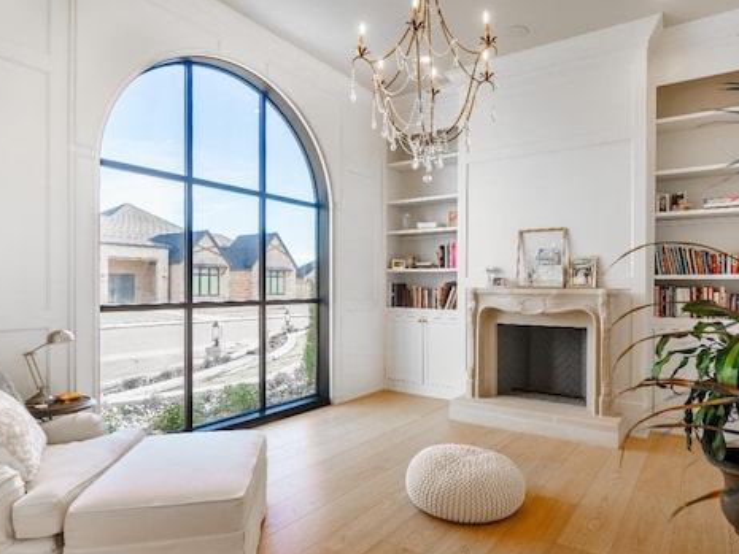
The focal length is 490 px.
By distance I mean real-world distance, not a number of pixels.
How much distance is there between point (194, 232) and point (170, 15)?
58.6 inches

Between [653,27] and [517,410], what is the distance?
122 inches

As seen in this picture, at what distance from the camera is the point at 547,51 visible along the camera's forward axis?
4.09m

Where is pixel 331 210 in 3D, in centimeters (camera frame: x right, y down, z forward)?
(-35, -63, 478)

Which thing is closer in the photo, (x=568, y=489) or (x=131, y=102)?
(x=568, y=489)

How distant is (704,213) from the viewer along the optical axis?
12.0 feet

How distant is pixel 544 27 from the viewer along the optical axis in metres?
3.80

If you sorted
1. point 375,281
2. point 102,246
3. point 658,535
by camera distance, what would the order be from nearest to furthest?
point 658,535
point 102,246
point 375,281

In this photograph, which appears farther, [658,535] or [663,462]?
[663,462]

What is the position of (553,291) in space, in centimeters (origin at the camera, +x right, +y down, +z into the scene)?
(149, 12, 387)

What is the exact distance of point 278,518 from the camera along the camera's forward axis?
100 inches

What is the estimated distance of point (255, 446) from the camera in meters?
2.42

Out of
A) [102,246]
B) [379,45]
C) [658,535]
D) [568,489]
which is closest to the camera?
[658,535]

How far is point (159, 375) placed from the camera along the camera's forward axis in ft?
12.0

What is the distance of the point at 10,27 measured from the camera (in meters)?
2.80

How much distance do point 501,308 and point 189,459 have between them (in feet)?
9.11

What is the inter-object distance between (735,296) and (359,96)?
3.80 metres

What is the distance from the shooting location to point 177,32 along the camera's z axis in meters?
3.58

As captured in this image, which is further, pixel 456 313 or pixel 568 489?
pixel 456 313

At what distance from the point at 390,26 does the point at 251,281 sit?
2320 millimetres

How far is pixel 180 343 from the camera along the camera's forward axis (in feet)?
12.4

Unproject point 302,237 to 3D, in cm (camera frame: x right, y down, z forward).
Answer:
(-62, -37, 476)

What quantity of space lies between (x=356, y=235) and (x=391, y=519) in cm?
305
